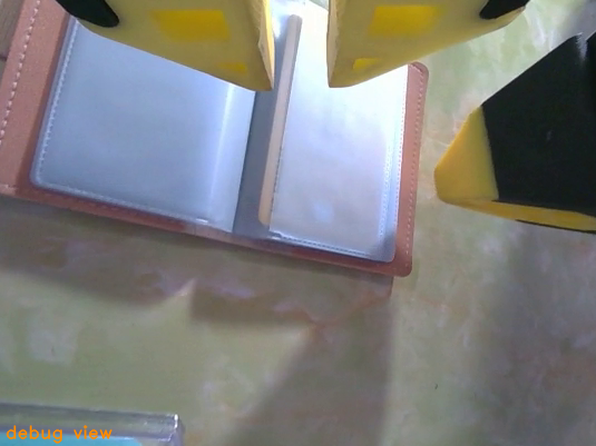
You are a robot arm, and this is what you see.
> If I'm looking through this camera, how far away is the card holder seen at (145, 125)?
5.4 inches
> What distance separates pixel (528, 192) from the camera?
5.5 inches
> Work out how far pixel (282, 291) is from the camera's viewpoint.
6.6 inches
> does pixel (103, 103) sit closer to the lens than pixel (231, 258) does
yes
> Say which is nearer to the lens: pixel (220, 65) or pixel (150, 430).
pixel (220, 65)
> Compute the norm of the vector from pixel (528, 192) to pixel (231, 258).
4.1 inches
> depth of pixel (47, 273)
5.1 inches
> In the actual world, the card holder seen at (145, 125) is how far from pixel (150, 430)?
3.8 inches
